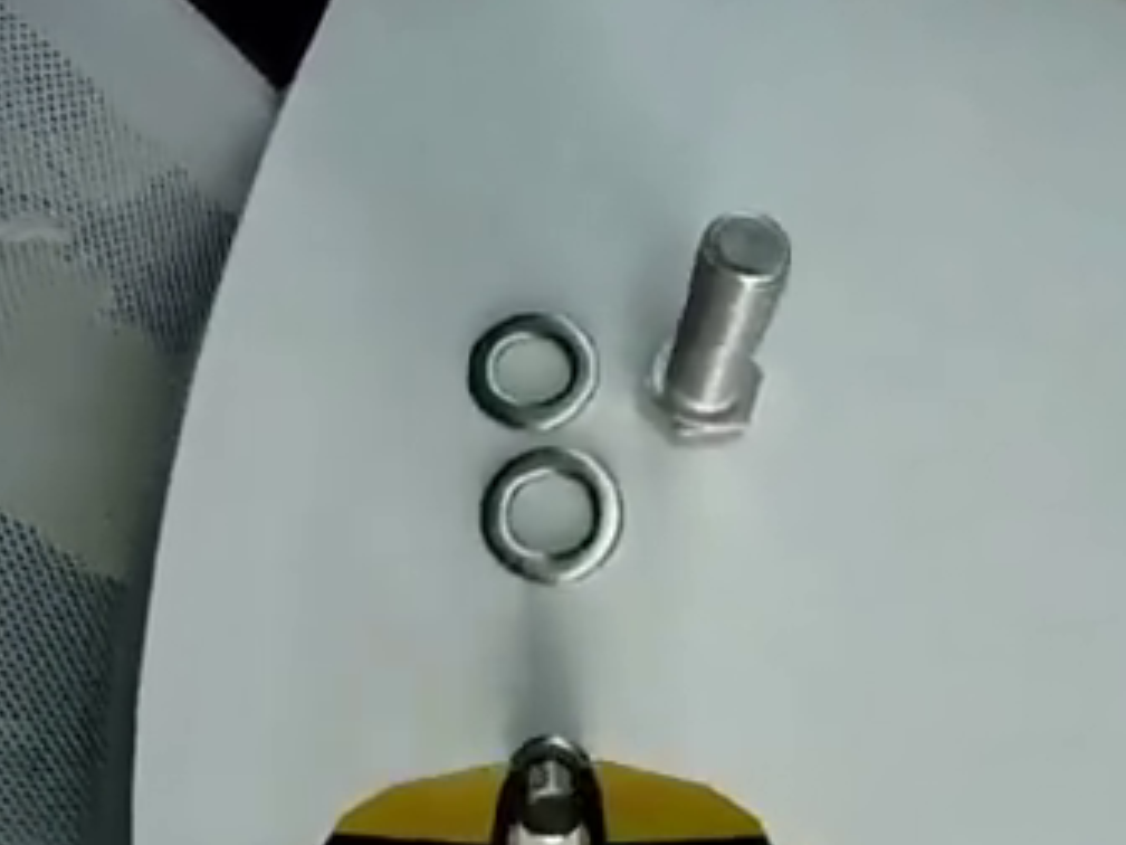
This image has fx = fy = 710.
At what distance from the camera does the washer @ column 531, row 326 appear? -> 20.1 cm.
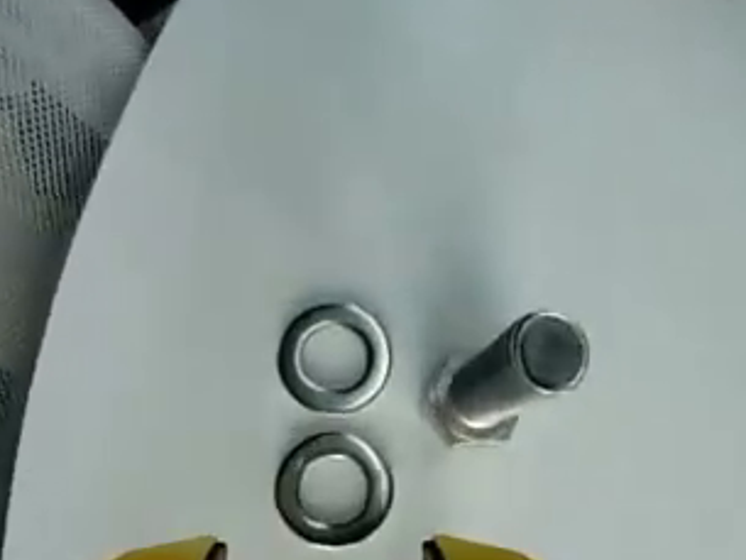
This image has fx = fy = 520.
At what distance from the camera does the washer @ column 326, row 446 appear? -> 15.6 cm.
